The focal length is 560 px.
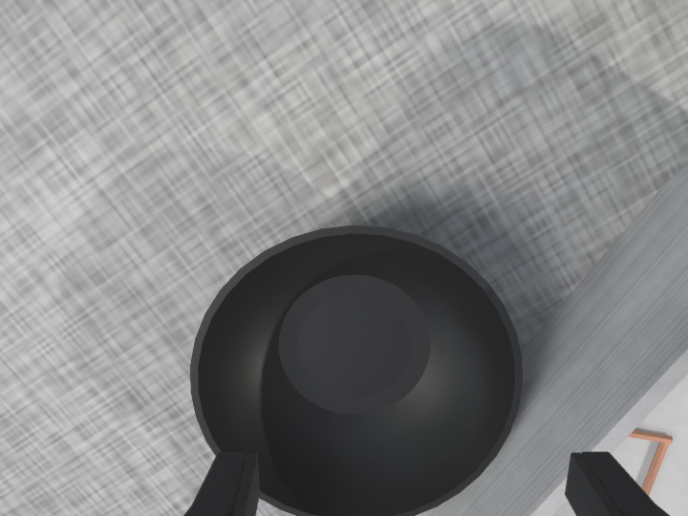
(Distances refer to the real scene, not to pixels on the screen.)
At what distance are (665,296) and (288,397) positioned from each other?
0.521ft

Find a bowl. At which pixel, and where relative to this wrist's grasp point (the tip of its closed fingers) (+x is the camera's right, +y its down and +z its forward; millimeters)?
[357,373], offset (-11, 0, 119)

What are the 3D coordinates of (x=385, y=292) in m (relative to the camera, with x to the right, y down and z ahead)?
(0.018, 0.015, 0.246)

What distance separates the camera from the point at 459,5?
21.8 cm

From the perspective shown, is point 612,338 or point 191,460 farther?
point 191,460

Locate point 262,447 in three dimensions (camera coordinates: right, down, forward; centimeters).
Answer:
(-3.5, 8.2, 24.2)

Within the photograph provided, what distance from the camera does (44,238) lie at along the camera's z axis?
243mm

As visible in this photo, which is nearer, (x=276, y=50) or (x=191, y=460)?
(x=276, y=50)

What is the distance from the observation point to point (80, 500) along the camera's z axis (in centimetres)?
28.0

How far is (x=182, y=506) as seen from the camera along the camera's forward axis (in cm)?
28.1

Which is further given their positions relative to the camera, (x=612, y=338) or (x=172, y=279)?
(x=172, y=279)

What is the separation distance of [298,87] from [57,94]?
98 millimetres

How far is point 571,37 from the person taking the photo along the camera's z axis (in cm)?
22.1

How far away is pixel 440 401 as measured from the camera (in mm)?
250

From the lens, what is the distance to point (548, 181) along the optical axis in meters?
0.237

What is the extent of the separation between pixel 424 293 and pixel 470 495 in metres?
0.084

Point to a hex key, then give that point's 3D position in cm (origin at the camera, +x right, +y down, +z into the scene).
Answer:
(657, 456), at (15.0, 9.5, 26.6)

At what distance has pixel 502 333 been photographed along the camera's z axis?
0.215 m

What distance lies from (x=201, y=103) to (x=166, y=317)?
0.315 feet
